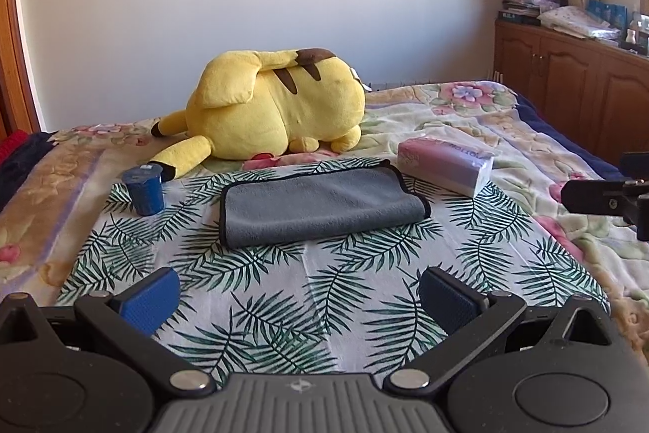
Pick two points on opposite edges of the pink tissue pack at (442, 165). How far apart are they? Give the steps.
True size ≈ 7.4 cm
Opposite edges: (437, 186), (450, 142)
Size in pixels = √((450 - 437)² + (186 - 142)²) = 46 px
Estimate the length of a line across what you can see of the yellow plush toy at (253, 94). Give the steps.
True size ≈ 21.3 cm
Opposite edges: (247, 50), (263, 154)
Size in pixels = √((263 - 247)² + (154 - 50)²) = 105 px
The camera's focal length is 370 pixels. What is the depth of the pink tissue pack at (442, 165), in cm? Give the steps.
Distance = focal length · true size / size in pixels = 370 · 7.4 / 46 = 59.5 cm
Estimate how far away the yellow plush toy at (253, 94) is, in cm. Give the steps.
Distance = focal length · true size / size in pixels = 370 · 21.3 / 105 = 75.1 cm
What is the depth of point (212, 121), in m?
0.685
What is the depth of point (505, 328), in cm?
7.5
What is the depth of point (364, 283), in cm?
39.7
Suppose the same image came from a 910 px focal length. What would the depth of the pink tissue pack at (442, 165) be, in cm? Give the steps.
Distance = focal length · true size / size in pixels = 910 · 7.4 / 46 = 146.4 cm
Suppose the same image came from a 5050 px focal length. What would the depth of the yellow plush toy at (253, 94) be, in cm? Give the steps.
Distance = focal length · true size / size in pixels = 5050 · 21.3 / 105 = 1024.4 cm
